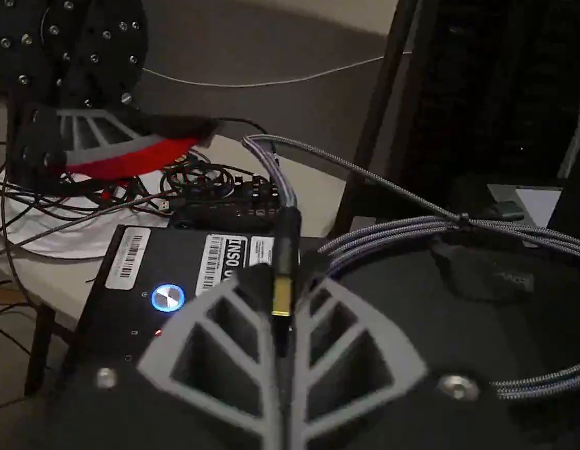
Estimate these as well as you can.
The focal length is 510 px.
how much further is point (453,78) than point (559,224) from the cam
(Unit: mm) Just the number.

493

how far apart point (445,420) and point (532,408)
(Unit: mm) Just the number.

204

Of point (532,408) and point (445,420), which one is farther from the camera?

point (532,408)

